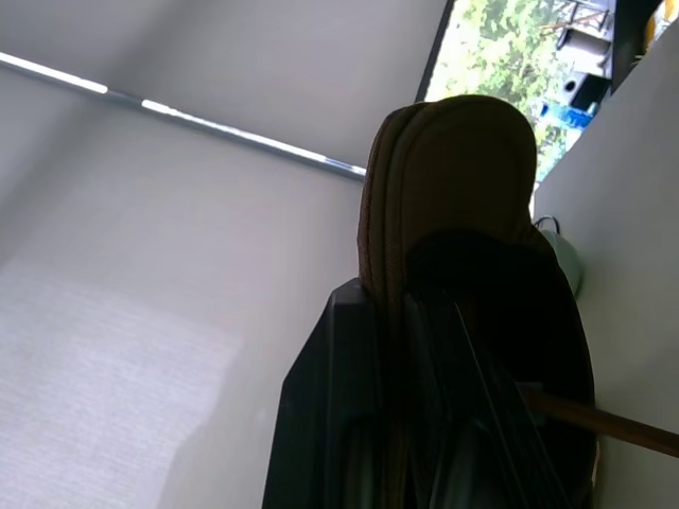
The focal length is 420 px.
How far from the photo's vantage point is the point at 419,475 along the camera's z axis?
0.070m

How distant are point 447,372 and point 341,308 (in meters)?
0.022

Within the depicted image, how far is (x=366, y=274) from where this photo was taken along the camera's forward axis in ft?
0.283

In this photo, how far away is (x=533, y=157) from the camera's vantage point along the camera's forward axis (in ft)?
0.411

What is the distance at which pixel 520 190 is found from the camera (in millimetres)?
131

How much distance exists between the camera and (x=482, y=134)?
0.109 meters

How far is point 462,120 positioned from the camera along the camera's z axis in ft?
0.341

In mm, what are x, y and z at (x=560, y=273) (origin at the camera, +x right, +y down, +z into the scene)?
(81, 6, 153)

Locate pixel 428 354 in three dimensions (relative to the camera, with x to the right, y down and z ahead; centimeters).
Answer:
(1.4, 1.6, 6.8)

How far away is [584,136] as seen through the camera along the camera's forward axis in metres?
0.757

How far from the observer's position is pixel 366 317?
0.245ft

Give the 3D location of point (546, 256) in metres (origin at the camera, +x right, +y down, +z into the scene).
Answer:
(0.073, 0.000, 0.147)

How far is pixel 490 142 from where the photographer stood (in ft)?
0.370

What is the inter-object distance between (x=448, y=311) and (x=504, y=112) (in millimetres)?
64

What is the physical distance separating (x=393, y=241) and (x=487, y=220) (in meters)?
0.061
